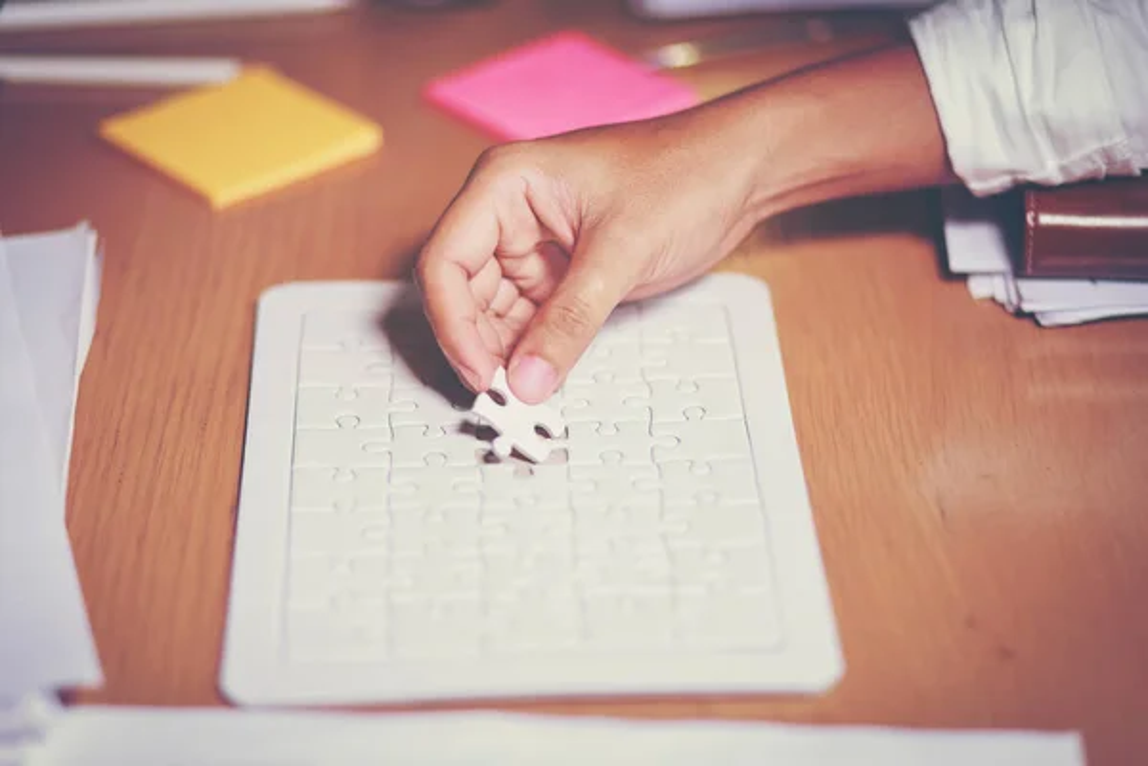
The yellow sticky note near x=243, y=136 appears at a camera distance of 66cm.
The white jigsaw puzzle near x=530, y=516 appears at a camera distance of 51cm.
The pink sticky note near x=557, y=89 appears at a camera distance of 69cm.
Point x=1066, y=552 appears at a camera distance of 51cm.
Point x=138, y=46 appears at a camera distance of 72cm.
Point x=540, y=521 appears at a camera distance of 51cm.
